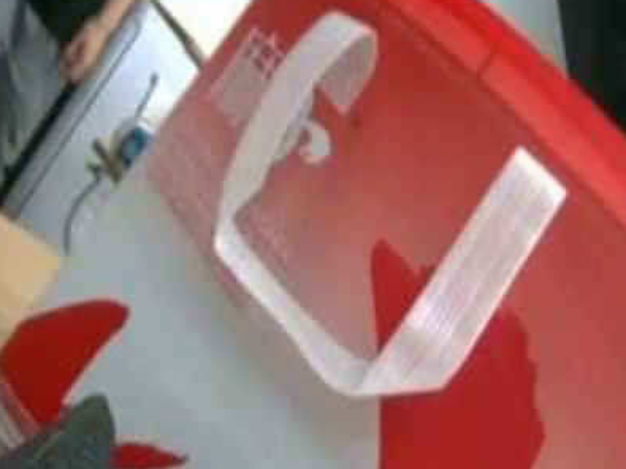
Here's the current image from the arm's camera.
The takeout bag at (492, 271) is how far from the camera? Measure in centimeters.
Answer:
The camera is 27.2 centimeters from the takeout bag at (492, 271).
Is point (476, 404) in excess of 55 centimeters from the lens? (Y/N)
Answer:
N
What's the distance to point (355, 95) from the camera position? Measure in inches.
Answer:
Looks like 13.8 inches.
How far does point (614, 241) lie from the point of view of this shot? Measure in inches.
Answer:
About 11.8 inches.
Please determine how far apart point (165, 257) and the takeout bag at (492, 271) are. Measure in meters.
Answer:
Best guess: 0.174 meters.
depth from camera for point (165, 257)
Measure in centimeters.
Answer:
Its depth is about 38.2 centimeters.
